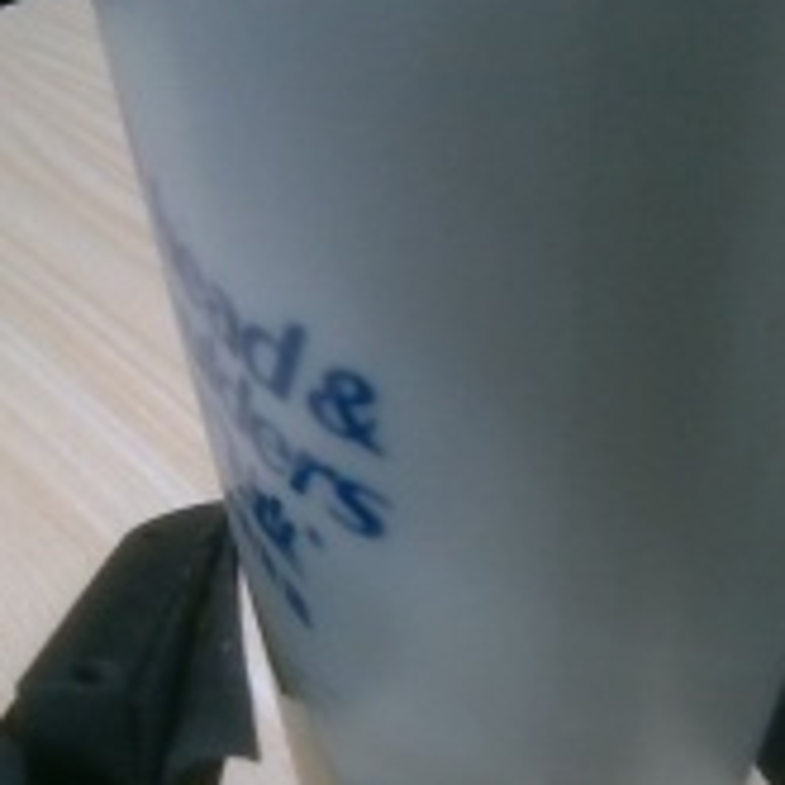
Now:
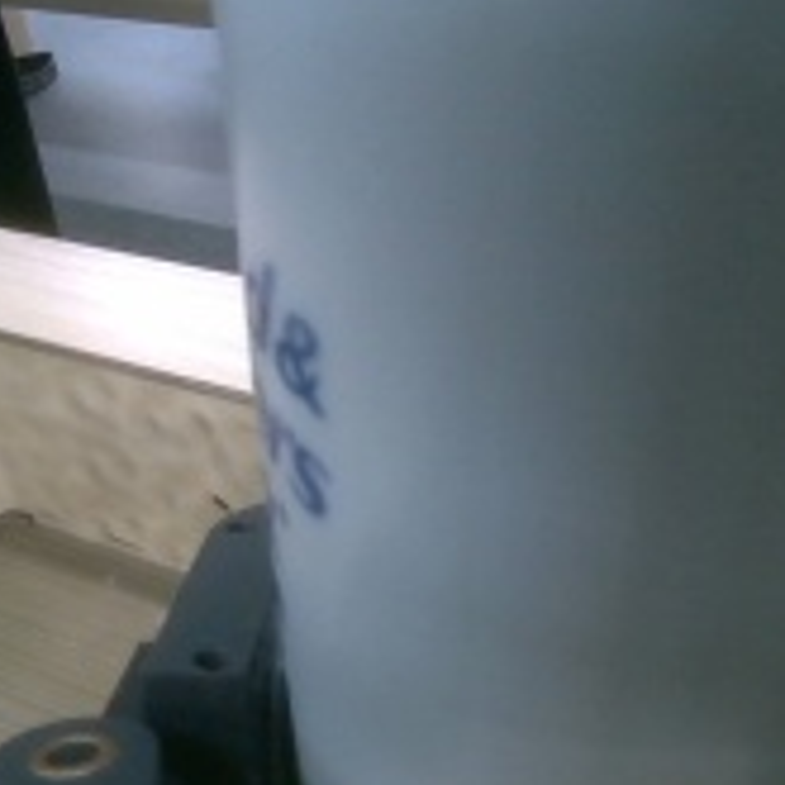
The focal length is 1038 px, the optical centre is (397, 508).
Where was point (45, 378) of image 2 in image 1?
out of view
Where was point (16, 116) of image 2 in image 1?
out of view
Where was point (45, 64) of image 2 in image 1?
out of view
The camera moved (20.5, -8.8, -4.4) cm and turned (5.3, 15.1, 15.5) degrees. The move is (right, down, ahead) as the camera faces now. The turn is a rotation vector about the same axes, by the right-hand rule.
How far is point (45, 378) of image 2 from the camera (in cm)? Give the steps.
Match in image 1: out of view, so can't triangulate
Depth by eye: about 29.2 cm
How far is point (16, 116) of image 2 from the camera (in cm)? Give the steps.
Match in image 1: out of view, so can't triangulate
Depth by eye: about 133.4 cm
